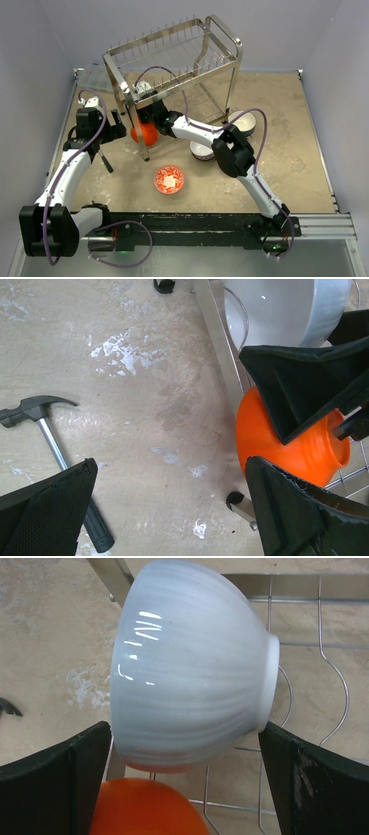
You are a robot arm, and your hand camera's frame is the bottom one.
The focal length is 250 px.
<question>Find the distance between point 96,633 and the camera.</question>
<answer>~27 cm</answer>
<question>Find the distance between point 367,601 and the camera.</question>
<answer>~23 cm</answer>
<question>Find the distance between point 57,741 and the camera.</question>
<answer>~25 cm</answer>
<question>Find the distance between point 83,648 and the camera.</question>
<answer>~27 cm</answer>
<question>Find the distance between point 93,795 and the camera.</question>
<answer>~12 cm</answer>
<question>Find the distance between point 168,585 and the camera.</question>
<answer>~10 cm</answer>
